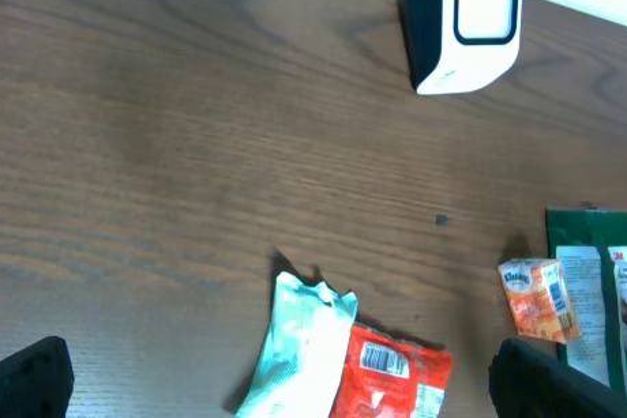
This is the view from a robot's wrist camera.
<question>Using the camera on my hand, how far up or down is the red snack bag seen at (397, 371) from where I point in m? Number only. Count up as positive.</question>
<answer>-0.211</answer>
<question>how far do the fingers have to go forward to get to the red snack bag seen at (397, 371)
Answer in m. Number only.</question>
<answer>0.197</answer>
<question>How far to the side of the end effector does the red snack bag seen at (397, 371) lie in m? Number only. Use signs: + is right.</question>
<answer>0.099</answer>
